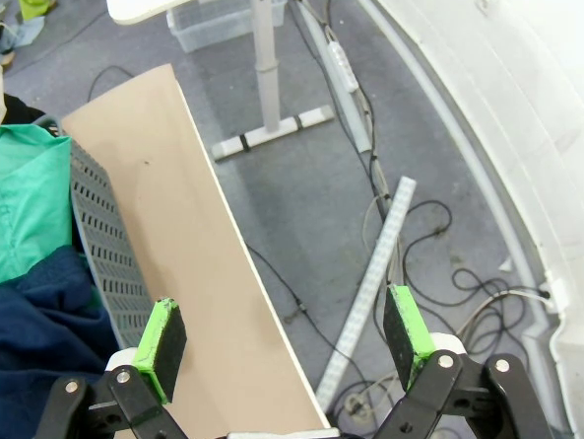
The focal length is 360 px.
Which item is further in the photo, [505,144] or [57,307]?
[505,144]

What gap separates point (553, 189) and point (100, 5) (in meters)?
2.382

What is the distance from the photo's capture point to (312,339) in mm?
1228

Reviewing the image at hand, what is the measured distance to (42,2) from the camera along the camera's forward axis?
1.544m

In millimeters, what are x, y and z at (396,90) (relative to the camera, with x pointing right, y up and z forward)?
(450, 559, 1442)

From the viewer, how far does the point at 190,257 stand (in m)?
0.397

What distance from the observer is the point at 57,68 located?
59.13 inches

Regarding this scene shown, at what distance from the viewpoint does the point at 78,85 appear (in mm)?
1470

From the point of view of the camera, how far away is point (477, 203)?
1.327 metres

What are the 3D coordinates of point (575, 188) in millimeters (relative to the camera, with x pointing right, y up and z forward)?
(912, 102, 894)

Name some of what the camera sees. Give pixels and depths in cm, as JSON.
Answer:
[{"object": "basket", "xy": [99, 245], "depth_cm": 30.1}, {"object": "floor", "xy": [322, 201], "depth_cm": 133.9}]

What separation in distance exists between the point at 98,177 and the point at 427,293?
1.185 meters

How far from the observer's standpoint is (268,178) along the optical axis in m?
1.361

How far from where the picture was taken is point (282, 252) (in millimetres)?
1299

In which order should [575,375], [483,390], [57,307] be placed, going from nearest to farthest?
[483,390]
[57,307]
[575,375]

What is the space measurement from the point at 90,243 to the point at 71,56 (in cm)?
181.9

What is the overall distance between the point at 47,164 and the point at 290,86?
130.9 cm
